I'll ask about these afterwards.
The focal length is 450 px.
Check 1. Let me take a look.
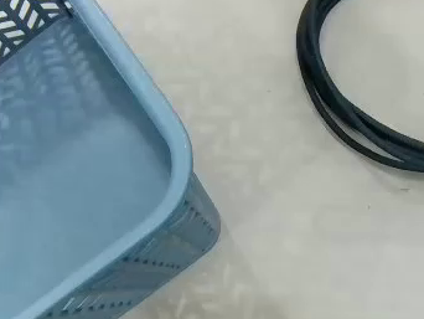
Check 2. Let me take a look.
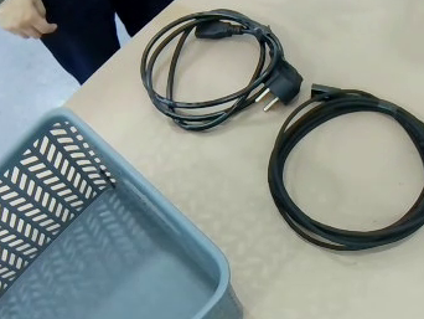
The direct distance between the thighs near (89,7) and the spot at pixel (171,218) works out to 73.1 cm.
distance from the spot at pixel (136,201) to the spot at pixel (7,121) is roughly 149.5 cm
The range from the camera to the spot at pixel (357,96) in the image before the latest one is 25.8 cm.
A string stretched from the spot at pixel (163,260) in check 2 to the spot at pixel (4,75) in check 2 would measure 175.4 cm.
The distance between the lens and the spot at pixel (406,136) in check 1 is 22.8 cm.
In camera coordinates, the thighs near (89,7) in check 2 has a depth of 89.5 cm.
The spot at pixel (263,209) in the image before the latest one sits 25.1 cm from the camera.
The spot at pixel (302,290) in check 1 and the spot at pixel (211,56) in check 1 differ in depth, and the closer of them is the spot at pixel (302,290) in check 1.
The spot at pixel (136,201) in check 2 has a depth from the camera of 43.7 cm.
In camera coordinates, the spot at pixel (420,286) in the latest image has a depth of 35.1 cm.
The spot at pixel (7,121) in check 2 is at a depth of 170.9 cm.
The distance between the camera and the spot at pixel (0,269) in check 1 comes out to 27.3 cm.
